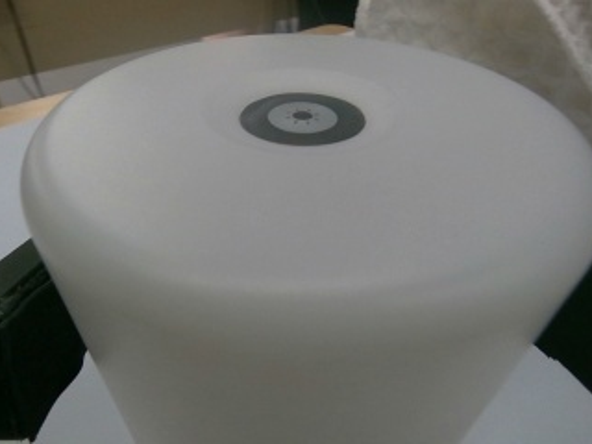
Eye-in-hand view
(1) Estimate the camera's range to point (195, 226).
[1] 15 cm [2] 8 cm [3] 4 cm
Solution: [3] 4 cm
(2) Estimate the camera's range to the cylinder at (308, 259).
[1] 4 cm [2] 9 cm [3] 6 cm
Solution: [1] 4 cm
(3) Estimate the camera's range to point (574, 400).
[1] 34 cm [2] 16 cm [3] 71 cm
Solution: [2] 16 cm
(4) Estimate the camera's range to point (12, 169).
[1] 81 cm [2] 15 cm [3] 46 cm [4] 26 cm
Solution: [4] 26 cm
(5) Estimate the camera's range to point (208, 345). No need to be exact.
Solution: 4 cm.
(6) Estimate the camera's range to point (26, 315).
[1] 58 cm [2] 13 cm [3] 6 cm [4] 27 cm
Solution: [3] 6 cm
